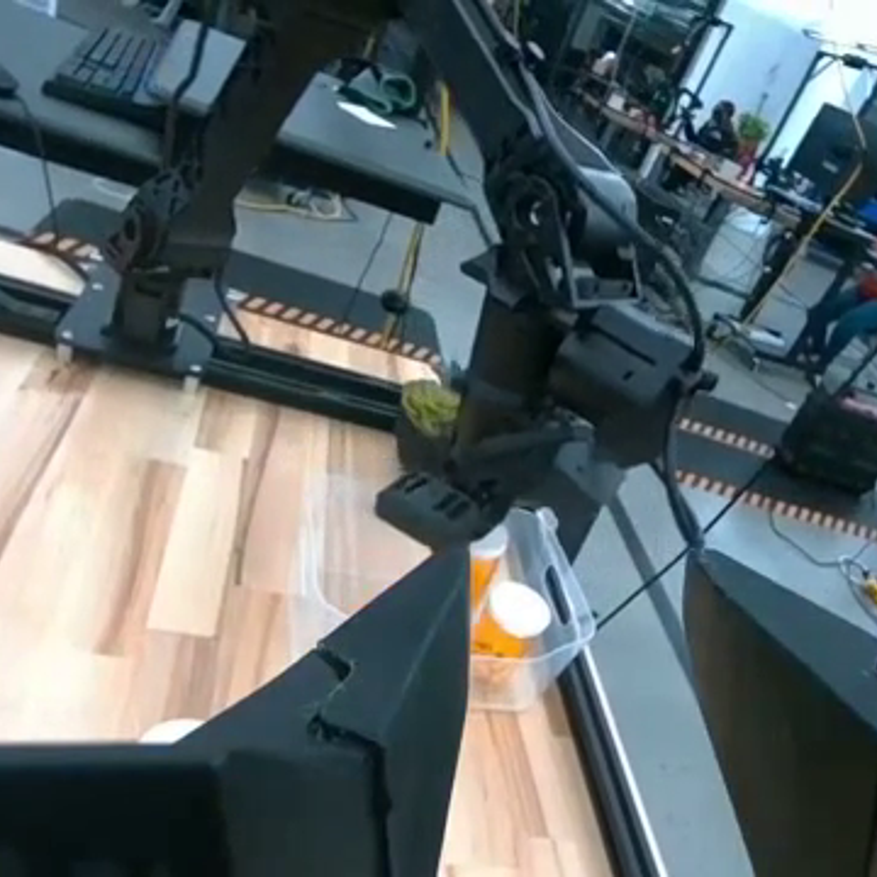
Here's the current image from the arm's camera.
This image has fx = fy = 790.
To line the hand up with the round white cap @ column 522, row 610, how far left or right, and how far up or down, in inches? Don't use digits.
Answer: left: zero inches, down: ten inches
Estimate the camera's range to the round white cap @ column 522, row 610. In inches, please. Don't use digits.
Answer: twenty-one inches
